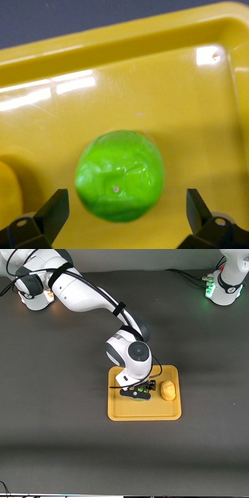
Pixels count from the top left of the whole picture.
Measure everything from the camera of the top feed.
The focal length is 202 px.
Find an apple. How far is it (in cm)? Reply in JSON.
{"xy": [120, 175], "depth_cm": 13.8}
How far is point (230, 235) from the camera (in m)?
0.096
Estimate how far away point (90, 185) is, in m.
0.139
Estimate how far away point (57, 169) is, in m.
0.209
